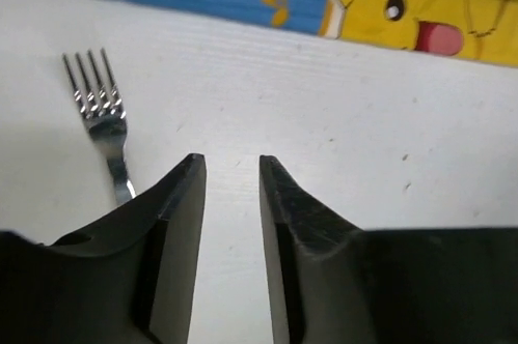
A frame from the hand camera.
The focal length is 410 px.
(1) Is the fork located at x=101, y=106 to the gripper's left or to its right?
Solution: My answer: left.
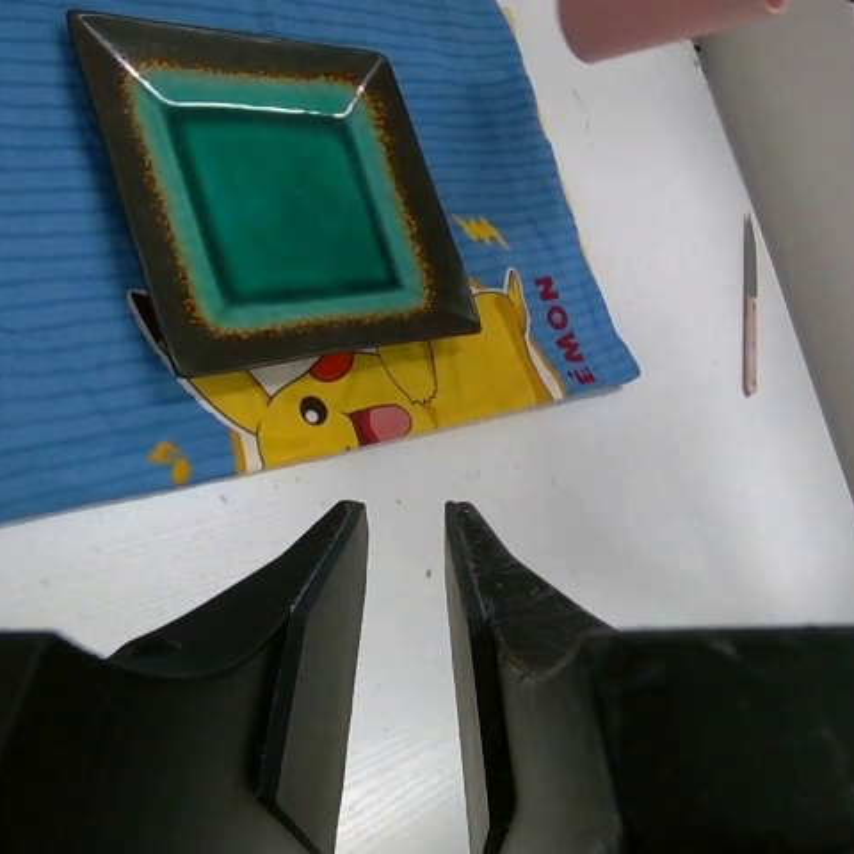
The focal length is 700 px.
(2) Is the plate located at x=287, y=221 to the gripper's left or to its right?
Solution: My answer: left.
